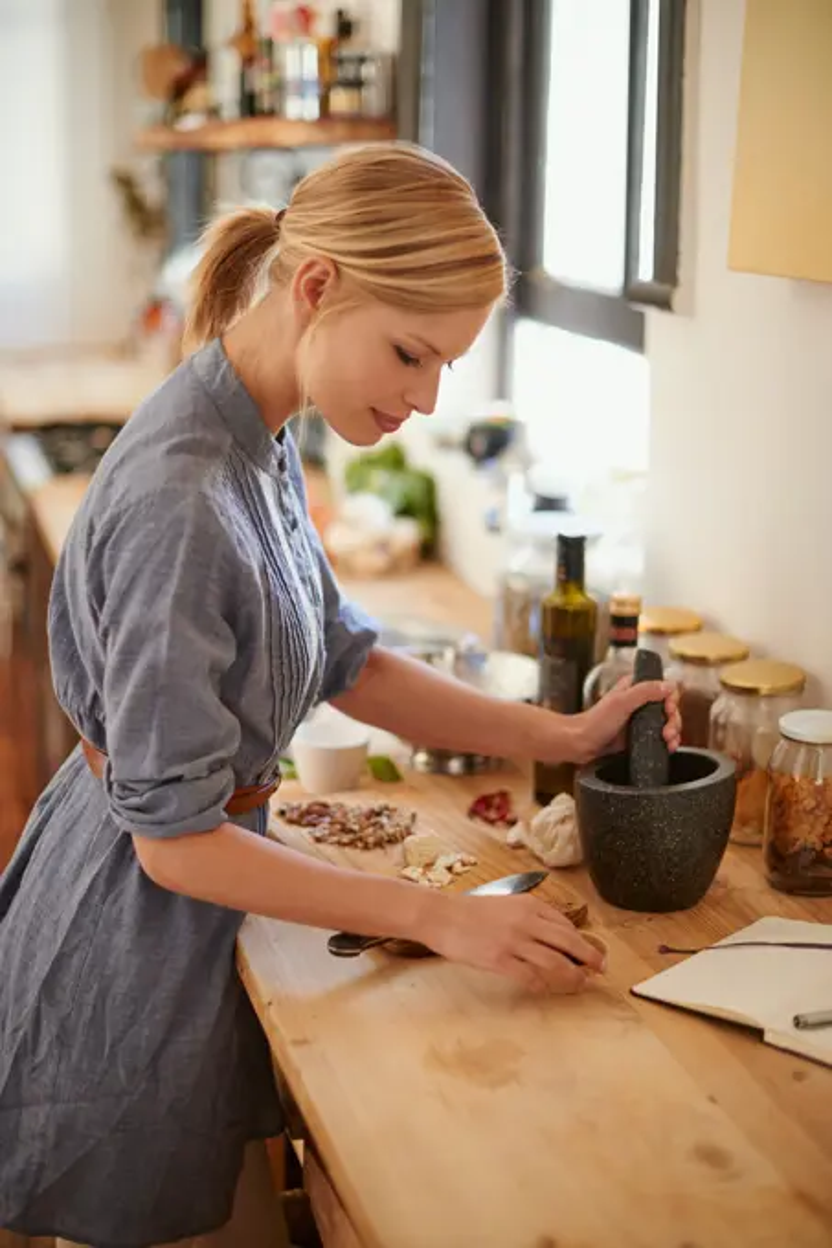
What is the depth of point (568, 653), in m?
1.856
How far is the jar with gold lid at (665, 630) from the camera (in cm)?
192.8
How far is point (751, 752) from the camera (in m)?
1.715
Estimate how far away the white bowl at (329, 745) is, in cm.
189.3
